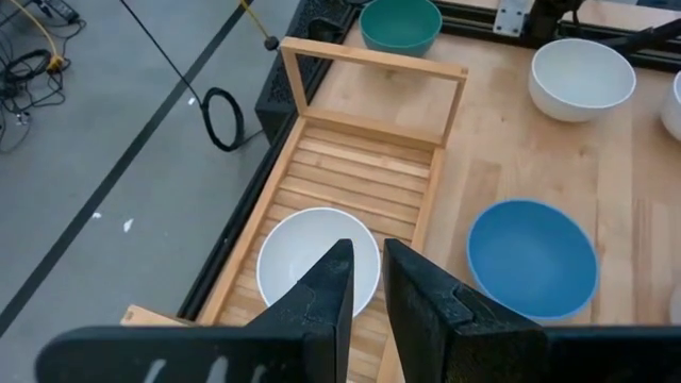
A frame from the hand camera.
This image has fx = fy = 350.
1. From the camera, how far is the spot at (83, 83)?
around 192.0 centimeters
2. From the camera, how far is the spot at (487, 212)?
around 44.6 centimeters
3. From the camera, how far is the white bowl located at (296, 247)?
around 46.2 centimeters
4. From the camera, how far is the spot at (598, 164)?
around 53.7 centimeters
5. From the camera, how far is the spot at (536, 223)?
around 45.7 centimeters
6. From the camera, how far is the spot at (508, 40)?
around 66.9 centimeters
